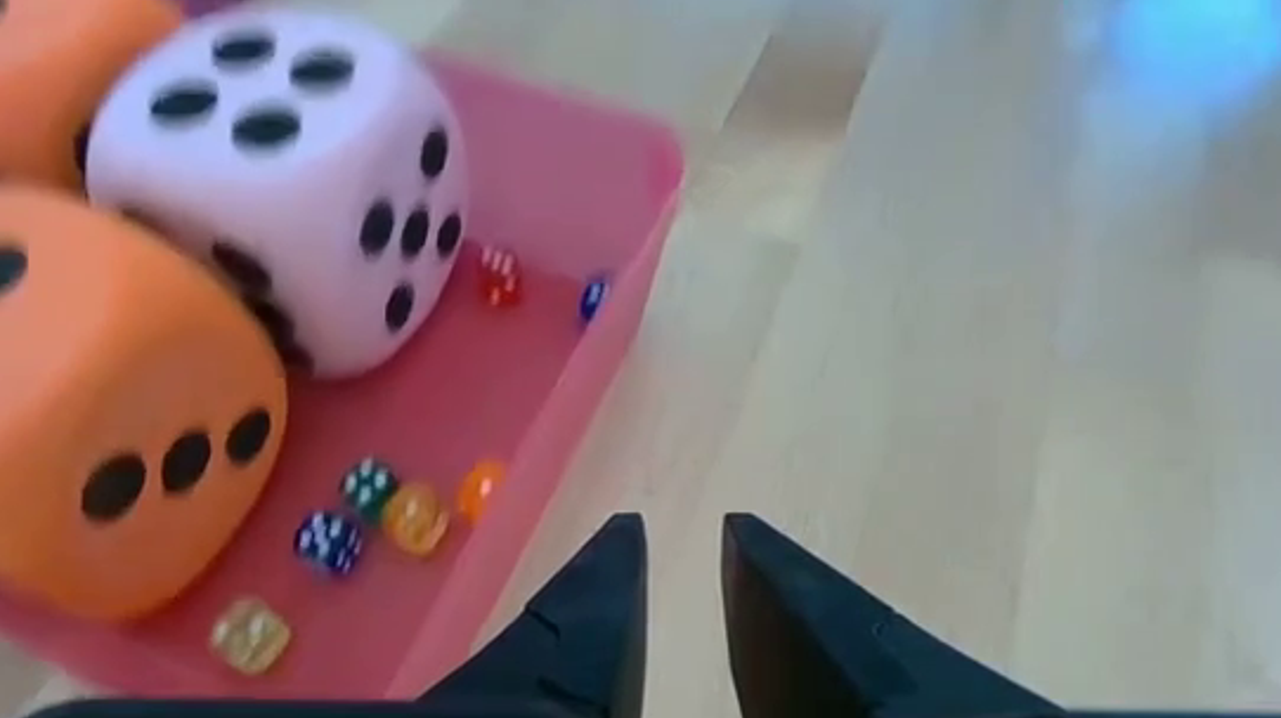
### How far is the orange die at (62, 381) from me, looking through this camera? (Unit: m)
0.152 m

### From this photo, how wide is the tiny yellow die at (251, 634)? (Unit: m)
0.019 m

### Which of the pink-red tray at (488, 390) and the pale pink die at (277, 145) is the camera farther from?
the pink-red tray

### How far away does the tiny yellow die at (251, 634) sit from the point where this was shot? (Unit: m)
0.200 m

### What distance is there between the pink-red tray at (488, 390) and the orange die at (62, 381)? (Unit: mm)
125 mm

